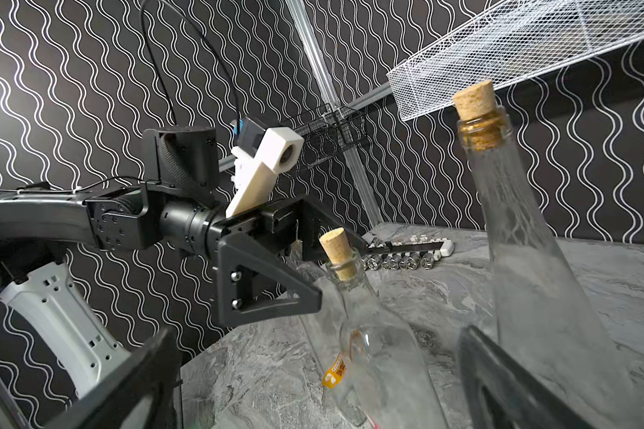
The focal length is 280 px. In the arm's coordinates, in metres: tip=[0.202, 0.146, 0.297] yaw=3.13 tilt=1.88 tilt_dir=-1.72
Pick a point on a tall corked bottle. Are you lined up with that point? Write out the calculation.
Tall corked bottle: pixel (553, 335)
Going straight down, the gripper lands: below the image
Error right in the image ≈ 0.112 m
Error up in the image ≈ 0.070 m
Image right, in the arm's axes = (cos(yaw), sin(yaw)) = (cos(3.13), sin(3.13)) = (-1.000, 0.012)
Image up, in the arm's axes = (-sin(yaw), cos(yaw)) = (-0.012, -1.000)
Move = error right × image right + error up × image up = 0.112 × (-1.000, 0.012) + 0.070 × (-0.012, -1.000) = (-0.113, -0.069) m
Target = tip + move = (0.202, 0.146) + (-0.113, -0.069) = (0.089, 0.077) m
Distance to move = √((-0.113)² + (-0.069)²) = 0.132 m
Lined up (within 0.02 m)? 0.132 ≥ 0.02, so no
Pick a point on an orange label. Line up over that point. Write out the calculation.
Orange label: pixel (334, 373)
Going straight down, the gripper lands: below the image
Error right in the image ≈ -0.064 m
Error up in the image ≈ 0.241 m
Image right, in the arm's axes = (cos(yaw), sin(yaw)) = (cos(3.13), sin(3.13)) = (-1.000, 0.012)
Image up, in the arm's axes = (-sin(yaw), cos(yaw)) = (-0.012, -1.000)
Move = error right × image right + error up × image up = -0.064 × (-1.000, 0.012) + 0.241 × (-0.012, -1.000) = (0.061, -0.242) m
Target = tip + move = (0.202, 0.146) + (0.061, -0.242) = (0.263, -0.096) m
Distance to move = √(0.061² + (-0.242)²) = 0.250 m
Lined up to begin with (within 0.02 m)? 0.250 ≥ 0.02, so no
